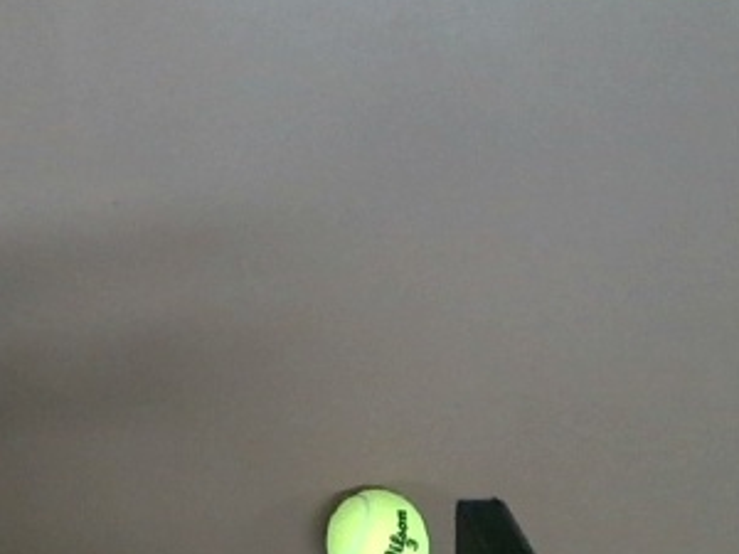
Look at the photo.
Give the depth of pixel [511, 434] relative to the camera.
696 millimeters
distance from camera to pixel [50, 183]?
624 millimeters
Find the depth of pixel [545, 153].
650 millimeters
What distance is there between pixel [112, 309] and pixel [50, 183]?
97 millimeters
Please estimate how far pixel [461, 377] lies from pixel [511, 434].
54 millimeters
how far away is pixel [461, 377] from the camera in this shot
683 millimeters
dist pixel [112, 89] to pixel [444, 523]?
382 millimeters
How far back from the lens is pixel [444, 523]?
708 millimeters
